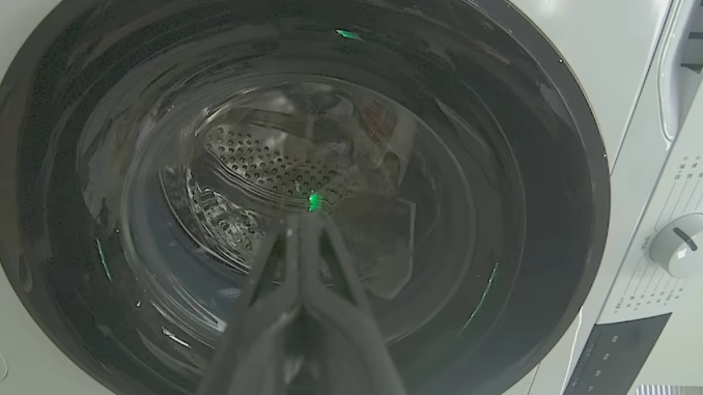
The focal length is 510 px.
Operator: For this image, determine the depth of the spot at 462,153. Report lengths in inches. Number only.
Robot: 15.4
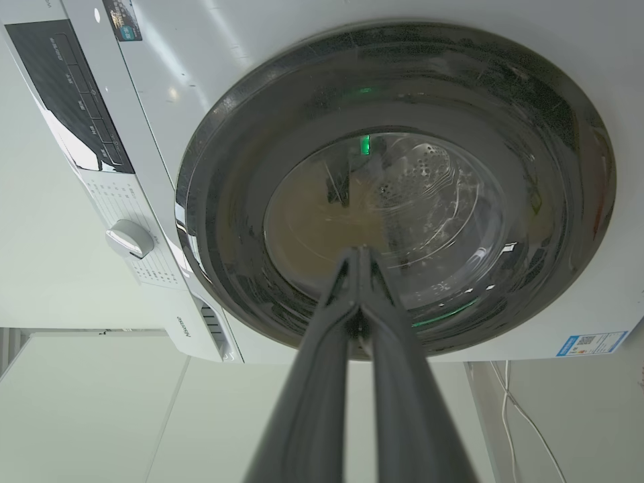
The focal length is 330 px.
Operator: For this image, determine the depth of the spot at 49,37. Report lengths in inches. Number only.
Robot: 13.7
